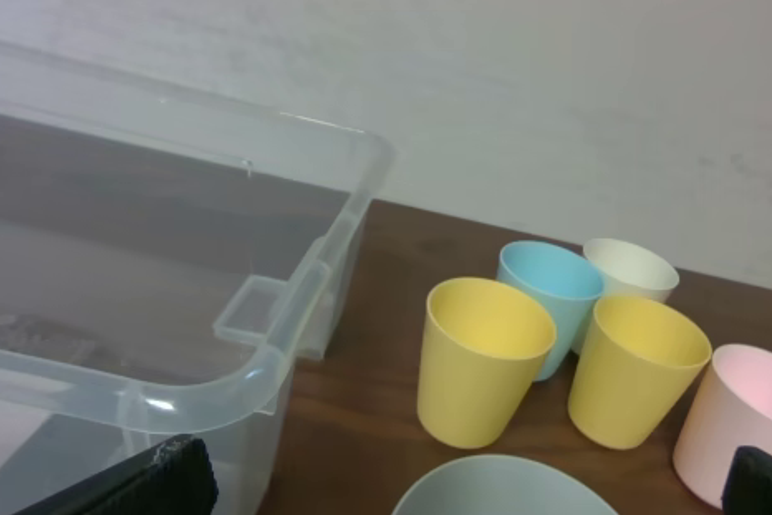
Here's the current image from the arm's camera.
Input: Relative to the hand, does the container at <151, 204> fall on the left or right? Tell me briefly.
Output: Hmm, left.
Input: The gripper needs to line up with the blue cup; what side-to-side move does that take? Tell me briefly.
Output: Around 6.7 cm to the right.
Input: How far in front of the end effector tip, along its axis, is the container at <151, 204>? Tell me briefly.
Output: 28.2 cm along the approach axis.
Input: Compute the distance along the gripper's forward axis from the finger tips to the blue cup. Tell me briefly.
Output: Estimated 30.1 cm.
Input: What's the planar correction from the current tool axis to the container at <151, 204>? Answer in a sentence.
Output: It's 21.3 cm to the left and 2.6 cm down.
